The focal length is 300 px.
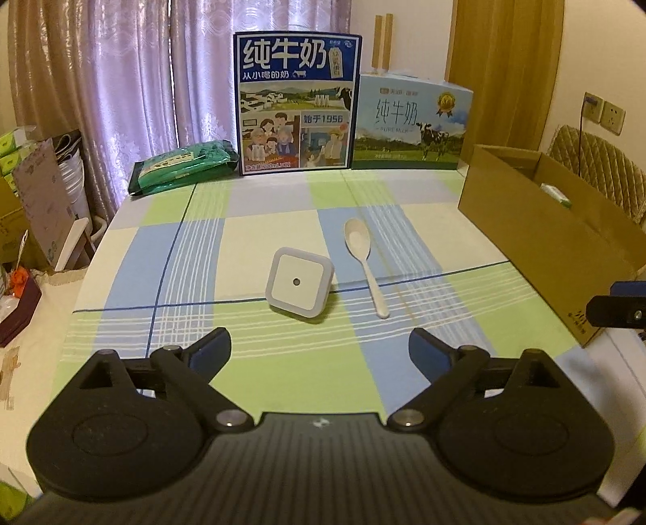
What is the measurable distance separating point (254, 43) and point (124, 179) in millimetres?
1286

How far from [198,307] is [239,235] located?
0.138 meters

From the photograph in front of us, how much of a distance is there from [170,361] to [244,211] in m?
0.408

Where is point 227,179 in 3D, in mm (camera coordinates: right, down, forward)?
(-181, -151, 550)

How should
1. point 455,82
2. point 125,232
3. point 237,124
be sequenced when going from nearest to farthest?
point 125,232, point 237,124, point 455,82

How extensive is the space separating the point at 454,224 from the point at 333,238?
0.216 meters

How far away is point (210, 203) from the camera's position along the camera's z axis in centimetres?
48.4

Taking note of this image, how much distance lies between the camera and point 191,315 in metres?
0.308

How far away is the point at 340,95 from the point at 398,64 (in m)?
0.542

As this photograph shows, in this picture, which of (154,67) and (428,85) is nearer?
(428,85)

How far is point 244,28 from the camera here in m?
1.059

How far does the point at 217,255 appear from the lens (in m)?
0.386

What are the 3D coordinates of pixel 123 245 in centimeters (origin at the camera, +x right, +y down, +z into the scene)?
(-29.9, -2.0, 38.6)

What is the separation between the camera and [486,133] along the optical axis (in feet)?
2.526

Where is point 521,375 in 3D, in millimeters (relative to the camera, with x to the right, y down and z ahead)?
(58, 34, 68)

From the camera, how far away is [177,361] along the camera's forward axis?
3.26 inches

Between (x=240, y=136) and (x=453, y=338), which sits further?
(x=240, y=136)

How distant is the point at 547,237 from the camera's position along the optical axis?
1.063 ft

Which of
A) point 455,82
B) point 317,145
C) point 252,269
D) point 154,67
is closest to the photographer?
point 252,269

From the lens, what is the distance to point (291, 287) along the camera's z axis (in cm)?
31.1

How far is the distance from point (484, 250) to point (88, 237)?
56.82 inches

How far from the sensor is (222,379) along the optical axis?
0.832 feet

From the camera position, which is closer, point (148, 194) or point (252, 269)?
point (252, 269)
